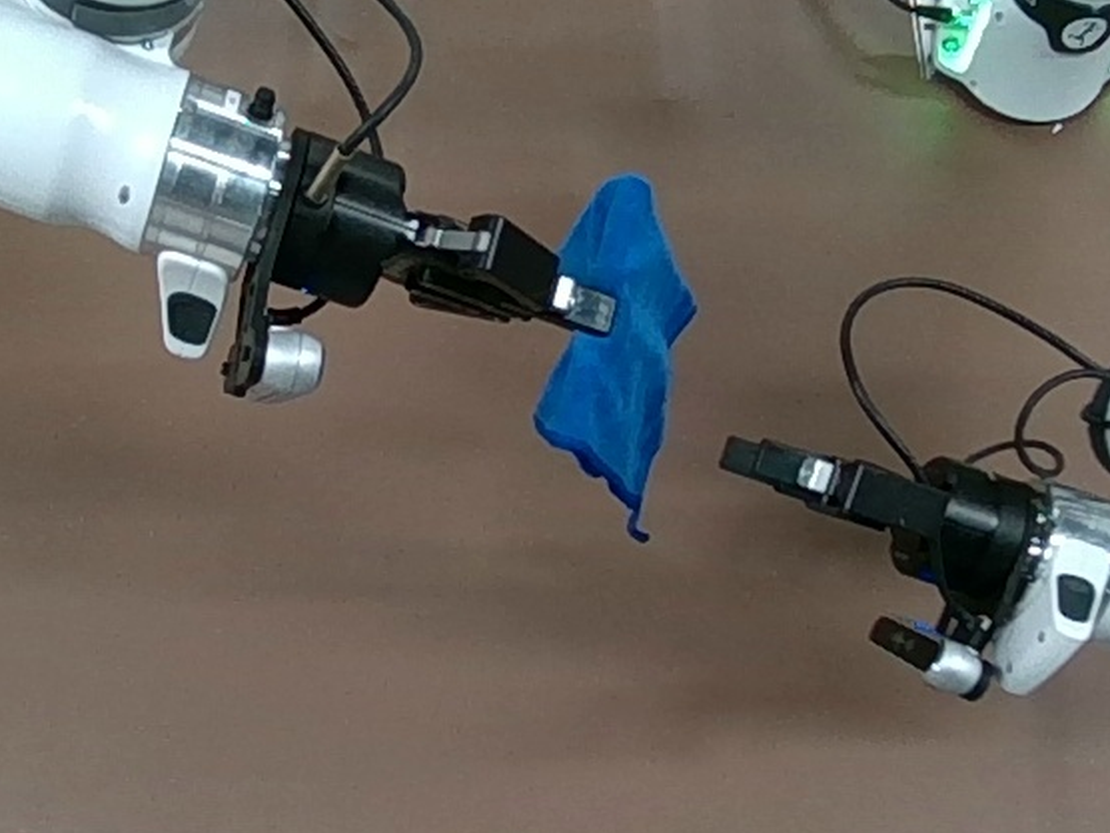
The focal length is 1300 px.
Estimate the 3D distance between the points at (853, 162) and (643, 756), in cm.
62.0
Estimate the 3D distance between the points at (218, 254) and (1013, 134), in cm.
96.8
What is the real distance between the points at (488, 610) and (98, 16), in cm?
63.9
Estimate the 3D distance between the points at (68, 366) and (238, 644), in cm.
31.9
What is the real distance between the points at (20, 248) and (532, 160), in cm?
50.4
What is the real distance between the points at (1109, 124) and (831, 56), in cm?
27.8
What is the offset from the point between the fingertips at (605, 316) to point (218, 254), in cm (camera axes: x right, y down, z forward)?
-18.9, -1.5, -8.4
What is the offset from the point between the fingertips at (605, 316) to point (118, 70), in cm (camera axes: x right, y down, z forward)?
-22.6, -9.0, -11.8
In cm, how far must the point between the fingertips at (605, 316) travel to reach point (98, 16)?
28.6
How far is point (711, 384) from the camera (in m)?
1.190
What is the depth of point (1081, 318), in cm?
120.8
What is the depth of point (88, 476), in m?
1.172
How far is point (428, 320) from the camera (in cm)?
122.3
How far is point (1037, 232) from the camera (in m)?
1.241
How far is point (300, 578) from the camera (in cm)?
113.9
